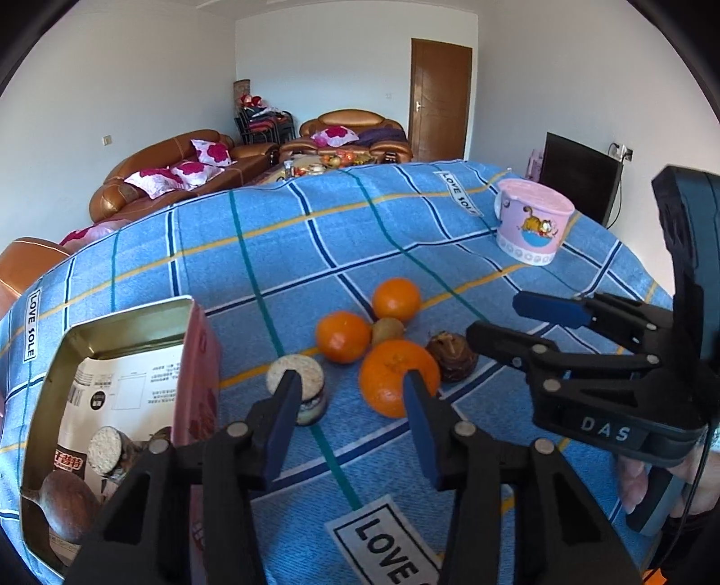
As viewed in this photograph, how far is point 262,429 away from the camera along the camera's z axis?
0.250ft

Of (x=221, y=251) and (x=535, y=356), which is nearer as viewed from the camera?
(x=535, y=356)

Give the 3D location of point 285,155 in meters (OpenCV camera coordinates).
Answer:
(-0.760, -1.746, 2.750)

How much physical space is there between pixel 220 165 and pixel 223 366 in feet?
9.207

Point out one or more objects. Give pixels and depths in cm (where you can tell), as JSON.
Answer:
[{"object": "open pink tin", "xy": [127, 312], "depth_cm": 15.7}, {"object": "round sandwich biscuit", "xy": [308, 374]}, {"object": "lidded pink cartoon tub", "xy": [531, 226], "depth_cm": 25.5}, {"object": "dark wrinkled fruit", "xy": [453, 358], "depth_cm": 16.3}, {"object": "small brown kiwi-like fruit", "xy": [387, 330], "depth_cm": 18.1}]

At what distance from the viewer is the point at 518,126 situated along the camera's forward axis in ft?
7.062

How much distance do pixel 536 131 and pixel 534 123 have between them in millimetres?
98

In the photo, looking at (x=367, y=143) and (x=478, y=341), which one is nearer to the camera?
(x=478, y=341)

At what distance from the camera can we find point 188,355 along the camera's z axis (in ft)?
0.442

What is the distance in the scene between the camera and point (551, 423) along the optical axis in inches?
3.07

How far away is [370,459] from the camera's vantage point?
0.444 feet

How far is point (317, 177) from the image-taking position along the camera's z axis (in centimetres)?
32.2

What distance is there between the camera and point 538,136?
6.180 ft

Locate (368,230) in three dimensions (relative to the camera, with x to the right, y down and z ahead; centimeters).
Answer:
(1.9, -8.8, 30.5)

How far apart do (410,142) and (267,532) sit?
4282 mm

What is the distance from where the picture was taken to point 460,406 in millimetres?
158

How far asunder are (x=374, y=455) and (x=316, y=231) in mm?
231

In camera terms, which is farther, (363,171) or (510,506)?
(363,171)
